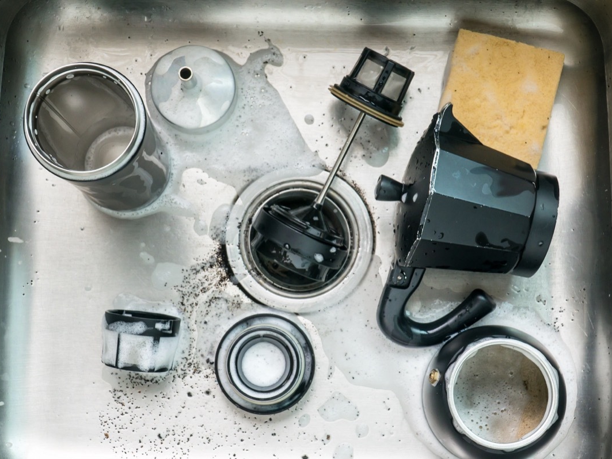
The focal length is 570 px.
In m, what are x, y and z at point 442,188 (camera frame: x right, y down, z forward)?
(0.12, -0.04, 0.49)

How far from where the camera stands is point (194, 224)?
65 centimetres

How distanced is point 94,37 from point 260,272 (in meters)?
0.33

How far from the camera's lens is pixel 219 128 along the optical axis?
65 centimetres

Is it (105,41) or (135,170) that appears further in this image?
(105,41)

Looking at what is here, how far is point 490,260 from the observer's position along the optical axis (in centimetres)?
54

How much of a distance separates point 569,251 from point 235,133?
0.40m

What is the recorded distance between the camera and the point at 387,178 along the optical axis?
21.7 inches

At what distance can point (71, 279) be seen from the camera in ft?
2.12

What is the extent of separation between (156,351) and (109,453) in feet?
0.50

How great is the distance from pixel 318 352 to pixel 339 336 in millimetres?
30

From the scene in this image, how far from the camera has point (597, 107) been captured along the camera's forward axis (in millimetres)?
657

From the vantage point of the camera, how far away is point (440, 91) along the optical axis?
25.6 inches

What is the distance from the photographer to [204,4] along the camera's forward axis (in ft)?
2.16

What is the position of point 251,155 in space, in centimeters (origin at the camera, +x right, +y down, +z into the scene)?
(-6, -8, 65)

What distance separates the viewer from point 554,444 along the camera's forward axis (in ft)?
1.99

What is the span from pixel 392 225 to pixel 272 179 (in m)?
0.15

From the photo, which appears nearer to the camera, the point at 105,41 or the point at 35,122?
the point at 35,122

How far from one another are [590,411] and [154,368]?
0.48 metres

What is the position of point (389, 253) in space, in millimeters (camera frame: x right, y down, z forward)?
(94, 27, 643)
